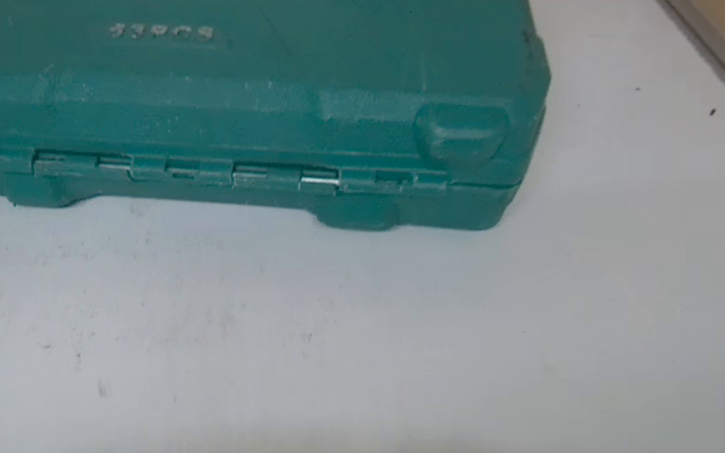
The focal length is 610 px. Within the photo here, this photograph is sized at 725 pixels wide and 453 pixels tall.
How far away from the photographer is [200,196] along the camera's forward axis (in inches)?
8.77

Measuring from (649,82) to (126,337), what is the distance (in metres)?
0.260

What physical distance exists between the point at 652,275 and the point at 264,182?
0.464ft

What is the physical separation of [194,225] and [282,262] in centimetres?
4.0

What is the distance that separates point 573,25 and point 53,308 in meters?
0.286

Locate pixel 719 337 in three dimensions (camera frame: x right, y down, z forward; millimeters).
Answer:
(114, 35, 222)

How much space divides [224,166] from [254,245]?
34mm

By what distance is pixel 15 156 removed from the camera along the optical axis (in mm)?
204

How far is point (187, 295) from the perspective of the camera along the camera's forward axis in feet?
0.695

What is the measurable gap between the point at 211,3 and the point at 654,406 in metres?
0.200

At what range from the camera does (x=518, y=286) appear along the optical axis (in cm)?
22.8

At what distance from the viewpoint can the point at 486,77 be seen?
0.705ft

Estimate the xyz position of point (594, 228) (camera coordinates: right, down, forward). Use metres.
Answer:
(0.084, 0.002, 0.249)

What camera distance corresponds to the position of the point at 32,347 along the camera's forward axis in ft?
0.627

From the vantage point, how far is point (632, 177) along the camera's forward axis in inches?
10.66

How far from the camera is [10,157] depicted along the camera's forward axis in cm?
20.4

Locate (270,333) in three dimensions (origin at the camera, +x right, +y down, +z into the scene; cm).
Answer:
(-3.2, 3.4, 20.5)

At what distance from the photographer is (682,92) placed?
312 mm
